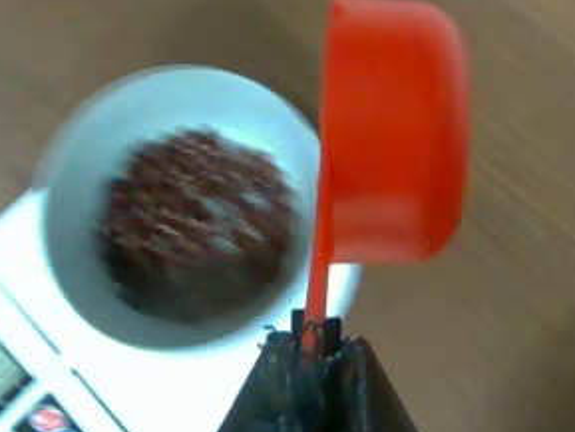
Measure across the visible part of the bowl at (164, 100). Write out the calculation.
Real span ~ 11.8 cm
Edges: (163, 350), (185, 66)
Span in the image = sqrt((185 - 163)**2 + (350 - 66)**2) = 285 px
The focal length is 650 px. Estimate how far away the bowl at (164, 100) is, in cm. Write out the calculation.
Distance = focal length * real span / span in the image = 650 * 11.8 / 285 = 26.9 cm
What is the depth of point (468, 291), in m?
0.34
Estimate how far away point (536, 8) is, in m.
0.40
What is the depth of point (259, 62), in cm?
38.1
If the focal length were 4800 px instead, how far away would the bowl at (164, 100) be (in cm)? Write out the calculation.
Distance = focal length * real span / span in the image = 4800 * 11.8 / 285 = 198.7 cm
